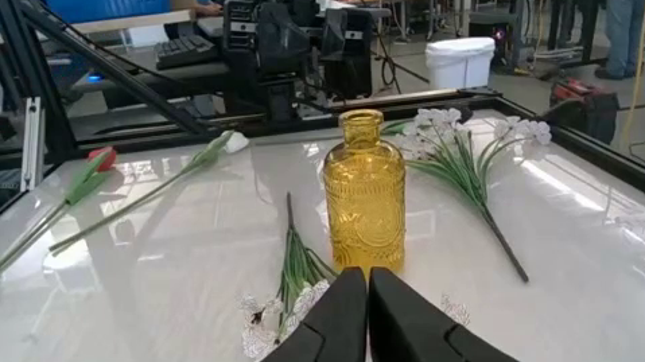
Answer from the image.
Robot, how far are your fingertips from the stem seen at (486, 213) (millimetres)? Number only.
340

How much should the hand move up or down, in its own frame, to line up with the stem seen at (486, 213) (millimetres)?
down: 90

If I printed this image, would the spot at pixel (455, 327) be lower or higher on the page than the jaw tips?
lower

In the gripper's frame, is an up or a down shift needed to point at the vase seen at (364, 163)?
down

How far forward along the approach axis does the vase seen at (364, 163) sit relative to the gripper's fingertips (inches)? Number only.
9

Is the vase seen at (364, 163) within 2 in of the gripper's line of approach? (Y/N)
Y

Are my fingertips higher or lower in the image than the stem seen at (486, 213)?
lower

